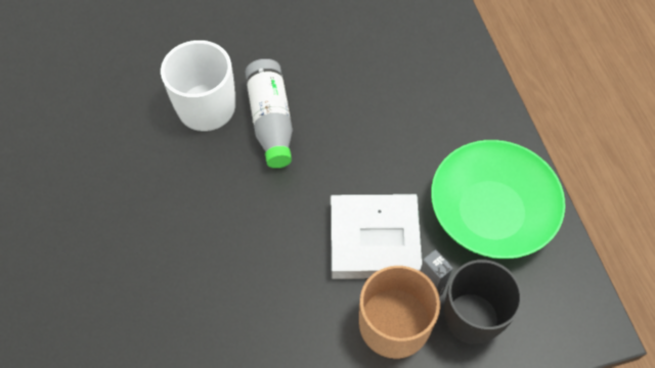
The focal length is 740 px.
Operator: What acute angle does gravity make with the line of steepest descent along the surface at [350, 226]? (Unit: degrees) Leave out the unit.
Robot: 90
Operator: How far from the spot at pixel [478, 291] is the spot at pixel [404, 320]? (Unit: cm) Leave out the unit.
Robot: 9.1
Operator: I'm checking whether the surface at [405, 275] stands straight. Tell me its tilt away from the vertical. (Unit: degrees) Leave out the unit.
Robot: 1
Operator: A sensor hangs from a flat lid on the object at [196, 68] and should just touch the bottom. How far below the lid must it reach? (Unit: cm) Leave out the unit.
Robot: 8.1
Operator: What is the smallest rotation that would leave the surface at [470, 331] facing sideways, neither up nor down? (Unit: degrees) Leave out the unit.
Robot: 2
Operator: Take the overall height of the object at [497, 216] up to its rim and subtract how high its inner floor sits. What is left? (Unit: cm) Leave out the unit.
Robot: 3.5
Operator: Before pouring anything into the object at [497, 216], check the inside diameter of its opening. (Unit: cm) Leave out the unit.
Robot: 15.0
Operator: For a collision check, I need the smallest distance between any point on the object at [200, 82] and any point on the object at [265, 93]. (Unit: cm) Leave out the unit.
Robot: 1.7
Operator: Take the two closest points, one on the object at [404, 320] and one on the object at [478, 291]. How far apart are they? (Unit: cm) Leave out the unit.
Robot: 0.9
